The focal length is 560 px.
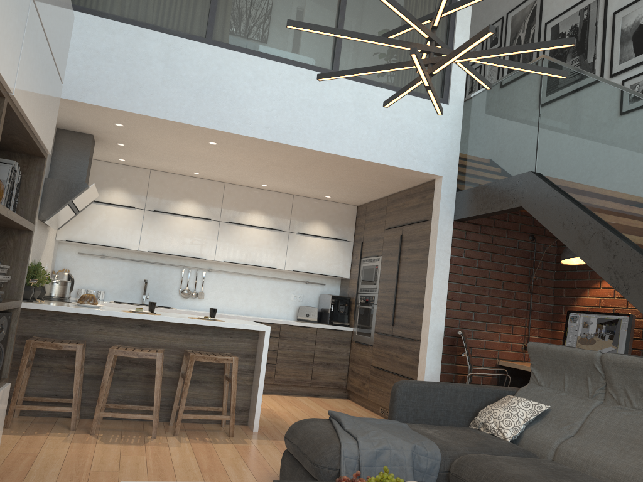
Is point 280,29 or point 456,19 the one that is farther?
point 456,19

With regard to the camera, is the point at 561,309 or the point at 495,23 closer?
the point at 561,309

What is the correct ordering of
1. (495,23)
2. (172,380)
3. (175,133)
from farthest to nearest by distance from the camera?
(495,23), (175,133), (172,380)

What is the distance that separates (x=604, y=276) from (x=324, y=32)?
239 cm

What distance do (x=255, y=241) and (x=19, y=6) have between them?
4.89m

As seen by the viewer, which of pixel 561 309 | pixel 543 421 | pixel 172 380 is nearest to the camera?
pixel 543 421

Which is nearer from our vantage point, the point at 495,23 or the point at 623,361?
the point at 623,361

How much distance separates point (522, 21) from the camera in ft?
21.8

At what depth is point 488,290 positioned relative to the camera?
5315mm

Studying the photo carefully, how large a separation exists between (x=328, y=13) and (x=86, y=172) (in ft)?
8.69

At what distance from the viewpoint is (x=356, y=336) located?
6.63m

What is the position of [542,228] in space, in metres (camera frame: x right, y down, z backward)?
(2.20, -0.12, -5.56)

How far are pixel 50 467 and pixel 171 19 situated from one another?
11.2ft

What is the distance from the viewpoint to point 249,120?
4.67 m

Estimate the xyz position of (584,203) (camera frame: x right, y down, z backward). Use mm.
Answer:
(1781, -257, -3773)

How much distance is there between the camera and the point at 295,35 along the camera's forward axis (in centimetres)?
492

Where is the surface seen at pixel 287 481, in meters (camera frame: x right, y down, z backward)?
(-0.14, 0.98, -2.26)

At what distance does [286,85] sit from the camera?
4803 millimetres

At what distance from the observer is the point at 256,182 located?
6456mm

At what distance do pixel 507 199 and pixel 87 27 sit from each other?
357 centimetres

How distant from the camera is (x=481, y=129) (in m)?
5.09

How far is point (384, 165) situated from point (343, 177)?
728mm

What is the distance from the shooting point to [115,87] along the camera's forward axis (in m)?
4.35
